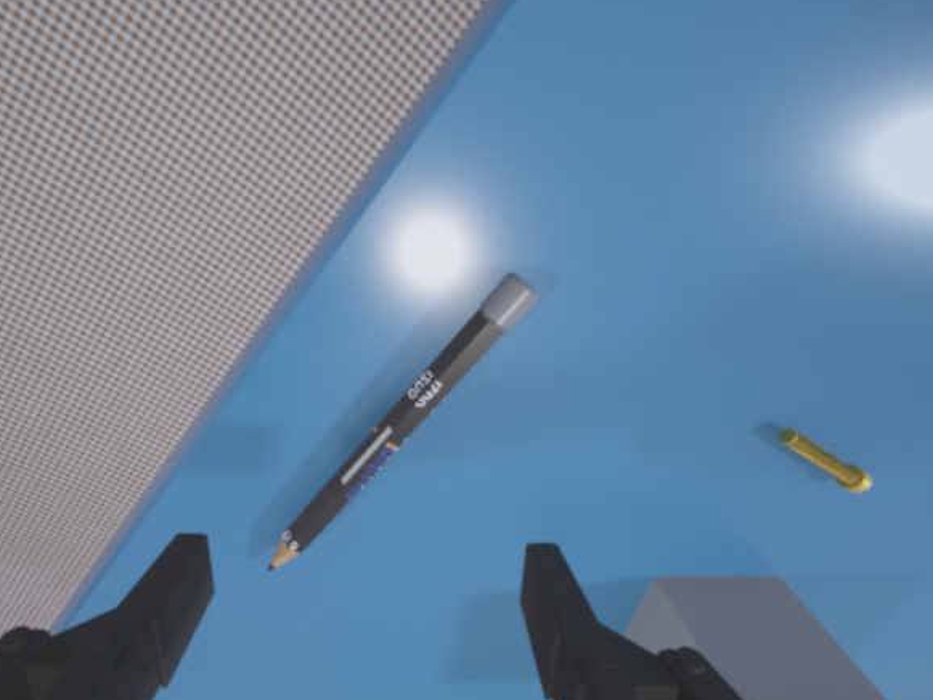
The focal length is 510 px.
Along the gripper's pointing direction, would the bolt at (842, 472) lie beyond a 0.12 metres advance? no
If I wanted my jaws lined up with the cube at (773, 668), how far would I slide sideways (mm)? 143 millimetres right
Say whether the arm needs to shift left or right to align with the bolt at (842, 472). right
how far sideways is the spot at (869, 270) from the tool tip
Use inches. 6 inches right
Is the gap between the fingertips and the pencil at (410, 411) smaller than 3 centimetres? no
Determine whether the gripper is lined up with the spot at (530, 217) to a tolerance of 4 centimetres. no
